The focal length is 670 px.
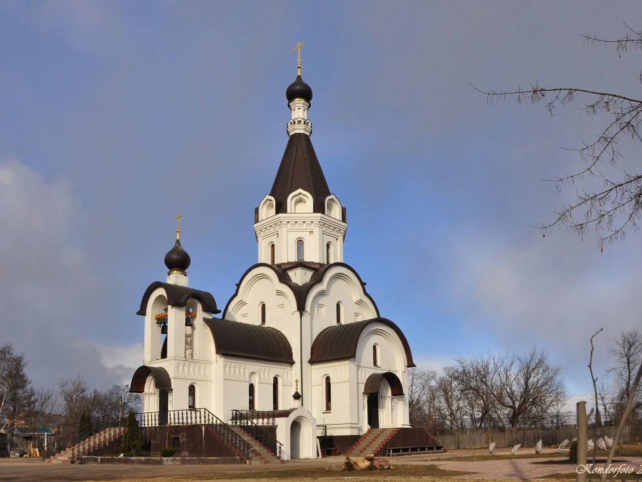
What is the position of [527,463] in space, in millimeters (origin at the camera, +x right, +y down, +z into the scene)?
(4961, 5343, 16087)

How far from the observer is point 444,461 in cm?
1929

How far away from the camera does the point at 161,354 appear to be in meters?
28.2

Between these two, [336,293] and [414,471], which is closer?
[414,471]

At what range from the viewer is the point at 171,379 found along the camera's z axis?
24.8 metres

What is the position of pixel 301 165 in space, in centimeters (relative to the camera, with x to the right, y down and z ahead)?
(-98, -374, 3302)

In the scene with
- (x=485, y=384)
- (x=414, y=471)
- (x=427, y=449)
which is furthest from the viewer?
(x=485, y=384)

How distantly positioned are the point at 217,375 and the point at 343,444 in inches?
219

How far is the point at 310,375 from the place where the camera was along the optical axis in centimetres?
2817

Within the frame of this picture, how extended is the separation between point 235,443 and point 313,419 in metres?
4.11

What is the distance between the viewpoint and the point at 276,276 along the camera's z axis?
29990 mm

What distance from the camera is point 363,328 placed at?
90.5 ft

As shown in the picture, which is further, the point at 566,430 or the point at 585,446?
the point at 566,430

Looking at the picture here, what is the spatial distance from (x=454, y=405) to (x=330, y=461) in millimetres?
32323

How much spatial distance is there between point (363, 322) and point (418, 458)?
7100 mm

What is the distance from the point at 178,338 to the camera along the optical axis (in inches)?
1010

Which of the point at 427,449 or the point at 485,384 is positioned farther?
the point at 485,384

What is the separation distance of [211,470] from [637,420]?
2226 centimetres

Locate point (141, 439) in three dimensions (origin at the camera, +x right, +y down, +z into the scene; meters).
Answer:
(-6.12, 6.74, 22.62)

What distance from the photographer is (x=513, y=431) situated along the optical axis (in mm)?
35993

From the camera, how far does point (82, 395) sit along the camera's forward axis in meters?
58.6

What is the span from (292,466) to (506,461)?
5.76 m

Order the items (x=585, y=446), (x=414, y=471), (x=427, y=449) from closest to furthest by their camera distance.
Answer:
(x=585, y=446), (x=414, y=471), (x=427, y=449)
